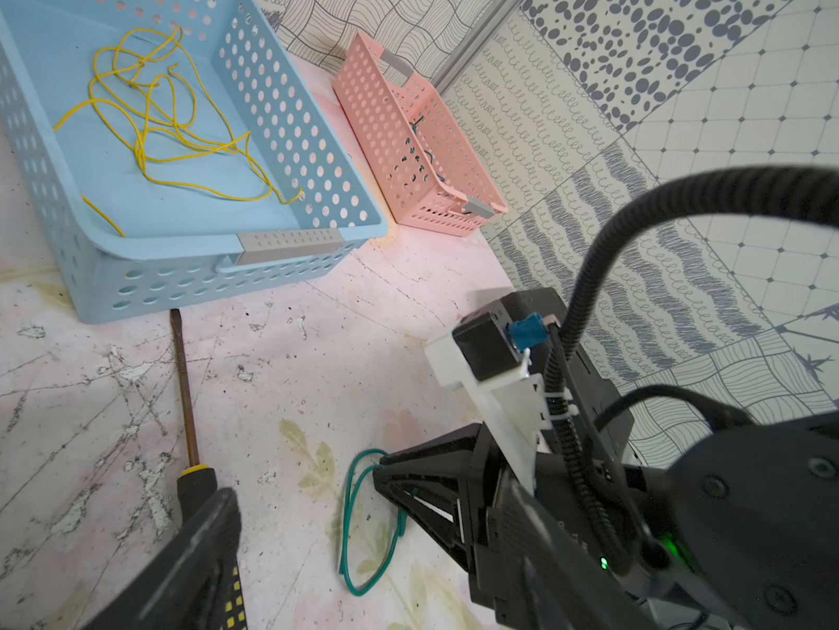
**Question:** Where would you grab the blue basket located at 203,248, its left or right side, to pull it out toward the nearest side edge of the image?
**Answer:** left

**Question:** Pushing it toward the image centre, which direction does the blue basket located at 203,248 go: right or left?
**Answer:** right

